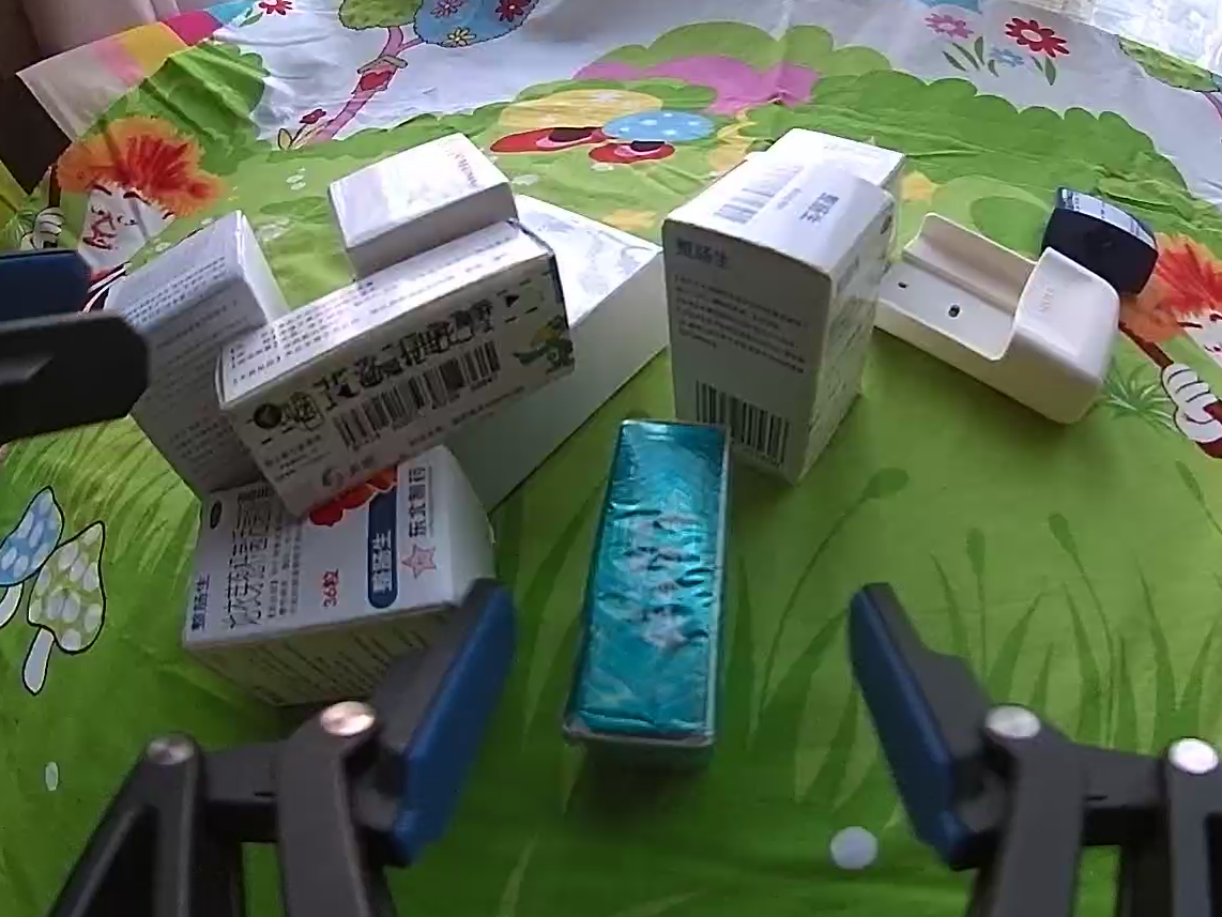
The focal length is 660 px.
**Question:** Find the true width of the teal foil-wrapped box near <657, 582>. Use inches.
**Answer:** 1.0 in.

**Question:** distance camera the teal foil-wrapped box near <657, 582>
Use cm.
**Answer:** 12.2 cm.

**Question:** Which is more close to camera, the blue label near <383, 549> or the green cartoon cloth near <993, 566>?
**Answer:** The blue label.

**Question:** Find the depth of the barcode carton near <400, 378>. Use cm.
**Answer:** 11.9 cm.

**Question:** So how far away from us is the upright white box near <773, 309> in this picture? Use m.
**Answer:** 0.134 m.

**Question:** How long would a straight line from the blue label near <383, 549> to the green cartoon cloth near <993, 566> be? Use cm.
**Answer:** 14.4 cm.

